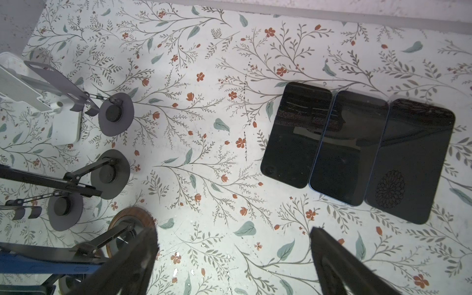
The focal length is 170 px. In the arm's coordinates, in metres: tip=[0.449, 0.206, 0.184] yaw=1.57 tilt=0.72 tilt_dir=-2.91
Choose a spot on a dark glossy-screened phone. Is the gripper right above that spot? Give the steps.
Dark glossy-screened phone: at (420, 124)
Where the gripper would land: (256, 205)
Error right in the image ≈ 0.227 m
Error up in the image ≈ 0.105 m
Image right, in the arm's axes = (cos(yaw), sin(yaw)) = (cos(1.57), sin(1.57)) = (0.001, 1.000)
Image up, in the arm's axes = (-sin(yaw), cos(yaw)) = (-1.000, 0.001)
Move = error right · image right + error up · image up = 0.227 · (0.001, 1.000) + 0.105 · (-1.000, 0.001) = (-0.105, 0.227) m
New position = tip + move = (0.449, 0.206) + (-0.105, 0.227) = (0.344, 0.433) m
Distance to move = √((-0.105)² + 0.227²) = 0.250 m
Lined up (within 0.02 m)? 0.250 ≥ 0.02, so no
